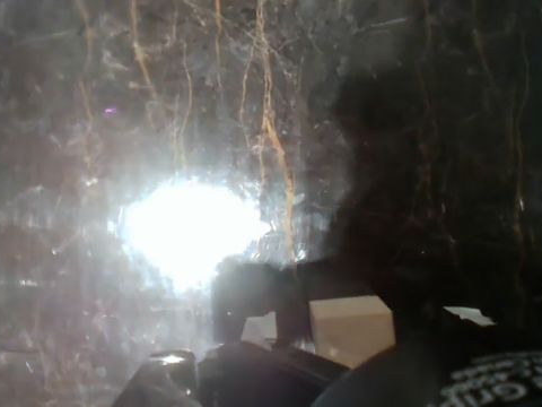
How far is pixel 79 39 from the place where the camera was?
0.223m

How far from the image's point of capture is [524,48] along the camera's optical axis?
22.4cm

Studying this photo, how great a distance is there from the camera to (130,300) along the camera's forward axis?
22.8 centimetres

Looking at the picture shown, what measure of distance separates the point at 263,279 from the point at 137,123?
89 millimetres

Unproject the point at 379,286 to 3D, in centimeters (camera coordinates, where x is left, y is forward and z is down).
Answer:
(-4.9, 22.8, 3.7)

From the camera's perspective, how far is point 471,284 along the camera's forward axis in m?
0.228

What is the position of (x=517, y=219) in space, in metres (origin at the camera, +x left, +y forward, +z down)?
(-0.109, 0.227, 0.007)

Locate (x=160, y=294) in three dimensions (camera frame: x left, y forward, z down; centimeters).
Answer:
(4.9, 22.8, 4.1)

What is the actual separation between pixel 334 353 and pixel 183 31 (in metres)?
0.149

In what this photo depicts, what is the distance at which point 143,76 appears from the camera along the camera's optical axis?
224 millimetres

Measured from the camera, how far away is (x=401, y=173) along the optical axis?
0.226 meters

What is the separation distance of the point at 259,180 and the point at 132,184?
0.183 feet

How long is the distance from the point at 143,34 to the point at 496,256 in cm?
18.3

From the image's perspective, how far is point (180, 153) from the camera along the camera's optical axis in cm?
22.5

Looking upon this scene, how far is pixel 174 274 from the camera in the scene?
22.7cm

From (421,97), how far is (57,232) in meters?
0.171

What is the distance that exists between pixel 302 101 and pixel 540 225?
4.67 inches

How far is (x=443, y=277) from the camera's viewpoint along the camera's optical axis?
228 mm
